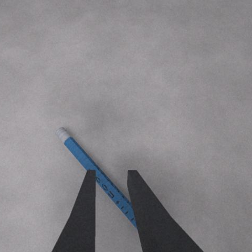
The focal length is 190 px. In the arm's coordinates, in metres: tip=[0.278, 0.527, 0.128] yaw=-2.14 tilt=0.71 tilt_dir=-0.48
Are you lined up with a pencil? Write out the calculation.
Pencil: at (100, 174)
Spot straight below the gripper: (111, 186)
Offset right in the picture ≈ -0.010 m
Offset up in the picture ≈ 0.009 m
Picture right, in the arm's axes = (cos(yaw), sin(yaw)) = (cos(-2.14), sin(-2.14)) = (-0.539, -0.842)
Picture up, in the arm's axes = (-sin(yaw), cos(yaw)) = (0.842, -0.539)
Move = offset right × picture right + offset up × picture up = -0.010 × (-0.539, -0.842) + 0.009 × (0.842, -0.539) = (0.013, 0.004) m
Goal = tip + move = (0.278, 0.527) + (0.013, 0.004) = (0.291, 0.531) m
Distance to move = √(0.013² + 0.004²) = 0.014 m
Lined up (within 0.02 m)? 0.014 < 0.02, so yes
